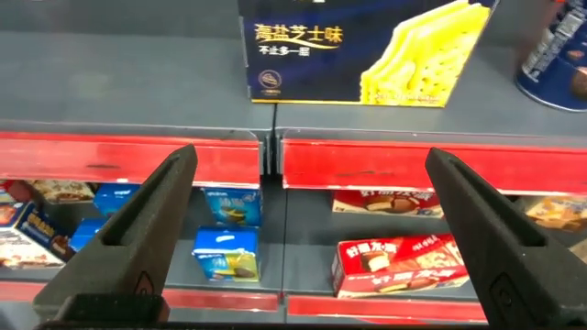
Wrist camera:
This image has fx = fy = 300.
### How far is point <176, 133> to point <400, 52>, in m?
0.177 metres.

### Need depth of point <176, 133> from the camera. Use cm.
23.3 centimetres.

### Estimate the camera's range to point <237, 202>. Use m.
0.549 metres.

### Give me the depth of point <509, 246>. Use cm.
7.7 centimetres.

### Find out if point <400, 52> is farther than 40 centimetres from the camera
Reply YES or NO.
NO.

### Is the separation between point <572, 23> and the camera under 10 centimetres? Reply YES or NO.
NO.

